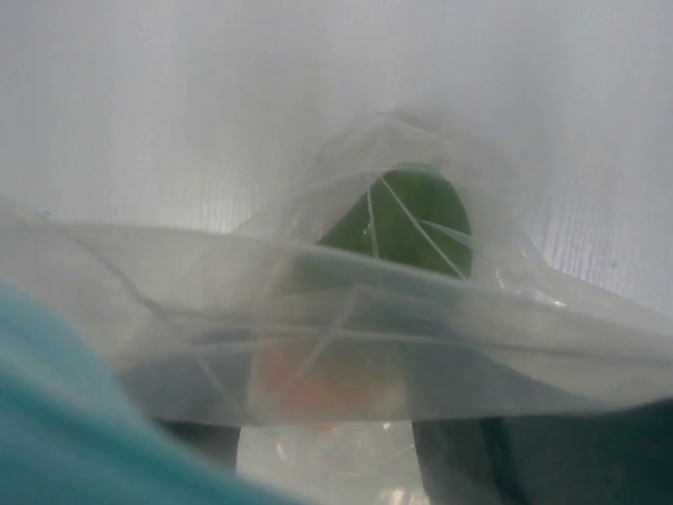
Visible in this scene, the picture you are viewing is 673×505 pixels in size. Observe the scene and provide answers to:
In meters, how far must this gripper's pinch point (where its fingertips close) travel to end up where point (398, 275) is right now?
0.057

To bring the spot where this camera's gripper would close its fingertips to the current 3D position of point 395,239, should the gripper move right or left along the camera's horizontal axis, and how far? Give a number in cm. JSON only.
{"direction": "right", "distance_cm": 3.1}

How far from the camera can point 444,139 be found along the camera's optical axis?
18.8cm

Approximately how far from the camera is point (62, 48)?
0.721 ft

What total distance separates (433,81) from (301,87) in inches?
2.45

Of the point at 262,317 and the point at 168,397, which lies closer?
the point at 168,397

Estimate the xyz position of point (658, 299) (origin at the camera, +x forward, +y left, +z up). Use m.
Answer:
(0.180, -0.143, -0.019)

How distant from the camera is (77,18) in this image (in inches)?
8.50

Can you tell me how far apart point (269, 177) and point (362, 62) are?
0.229ft

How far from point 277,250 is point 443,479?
0.140 m

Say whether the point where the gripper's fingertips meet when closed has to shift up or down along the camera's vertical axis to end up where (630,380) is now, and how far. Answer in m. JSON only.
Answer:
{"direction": "down", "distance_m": 0.036}

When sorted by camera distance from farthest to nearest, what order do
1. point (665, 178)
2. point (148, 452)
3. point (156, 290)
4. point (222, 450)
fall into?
point (156, 290) → point (665, 178) → point (222, 450) → point (148, 452)

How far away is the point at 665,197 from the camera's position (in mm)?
174

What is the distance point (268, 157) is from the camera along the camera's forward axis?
20.6 cm

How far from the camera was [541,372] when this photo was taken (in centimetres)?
18.8

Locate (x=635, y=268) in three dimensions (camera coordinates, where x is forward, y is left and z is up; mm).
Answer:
(180, -132, -6)

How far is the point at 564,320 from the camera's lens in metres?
0.187

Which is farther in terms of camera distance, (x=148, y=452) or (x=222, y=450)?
(x=222, y=450)

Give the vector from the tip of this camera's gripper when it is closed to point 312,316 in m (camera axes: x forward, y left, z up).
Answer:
(0.061, 0.008, -0.010)

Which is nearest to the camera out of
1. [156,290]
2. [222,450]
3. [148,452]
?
[148,452]

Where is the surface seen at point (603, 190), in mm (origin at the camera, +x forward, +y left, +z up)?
(178, -117, 28)

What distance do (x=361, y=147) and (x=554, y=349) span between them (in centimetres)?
12.9

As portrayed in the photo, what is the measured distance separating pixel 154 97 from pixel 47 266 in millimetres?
118

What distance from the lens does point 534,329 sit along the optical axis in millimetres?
189

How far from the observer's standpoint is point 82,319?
242 millimetres

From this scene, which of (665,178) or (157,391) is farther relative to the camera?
(665,178)

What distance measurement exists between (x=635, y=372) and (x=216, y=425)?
7.33 inches
